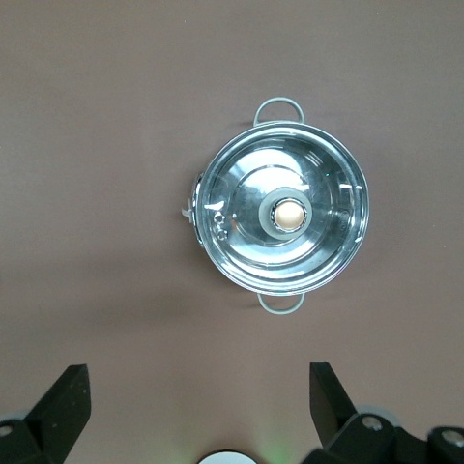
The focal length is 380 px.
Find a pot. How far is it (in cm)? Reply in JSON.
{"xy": [276, 212], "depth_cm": 51.2}
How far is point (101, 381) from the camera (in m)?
0.695
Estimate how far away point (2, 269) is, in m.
0.662
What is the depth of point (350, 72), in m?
0.616
